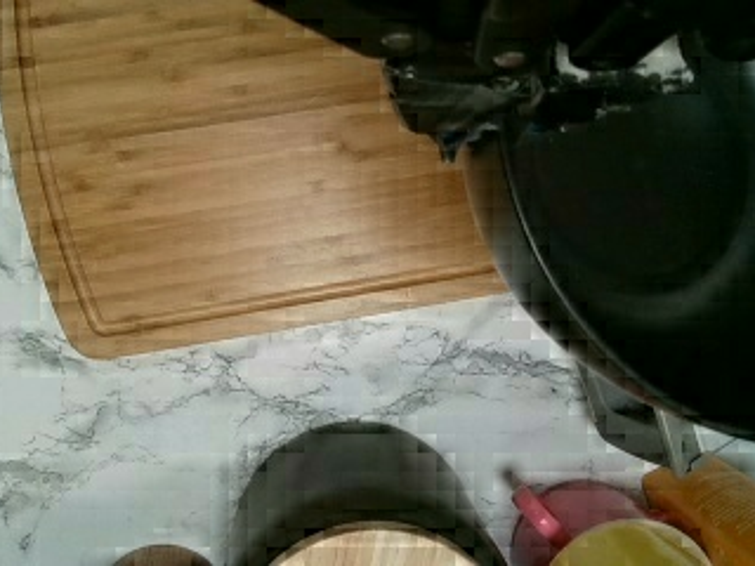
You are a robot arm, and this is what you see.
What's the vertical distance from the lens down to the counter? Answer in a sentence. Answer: The camera is 48.2 centimeters above the counter.
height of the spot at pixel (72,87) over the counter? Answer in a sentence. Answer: Relative to the counter, the height of the spot at pixel (72,87) is 1.6 centimeters.
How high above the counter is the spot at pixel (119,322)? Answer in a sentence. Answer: The spot at pixel (119,322) is 2.0 centimeters above the counter.
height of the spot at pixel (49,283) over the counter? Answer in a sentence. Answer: Measured up from the counter, the spot at pixel (49,283) is at 1.9 centimeters.
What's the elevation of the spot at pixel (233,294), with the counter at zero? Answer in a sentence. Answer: Measured up from the counter, the spot at pixel (233,294) is at 2.0 centimeters.
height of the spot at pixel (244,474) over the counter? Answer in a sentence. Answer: Measured up from the counter, the spot at pixel (244,474) is at 0.0 centimeters.
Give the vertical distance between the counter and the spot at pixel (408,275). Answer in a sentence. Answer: Measured up from the counter, the spot at pixel (408,275) is at 1.7 centimeters.
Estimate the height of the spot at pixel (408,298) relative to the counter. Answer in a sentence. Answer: The spot at pixel (408,298) is 1.8 centimeters above the counter.
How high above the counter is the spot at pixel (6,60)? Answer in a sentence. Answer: The spot at pixel (6,60) is 1.6 centimeters above the counter.
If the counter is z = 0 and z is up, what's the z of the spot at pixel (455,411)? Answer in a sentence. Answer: Relative to the counter, the height of the spot at pixel (455,411) is 0.0 centimeters.
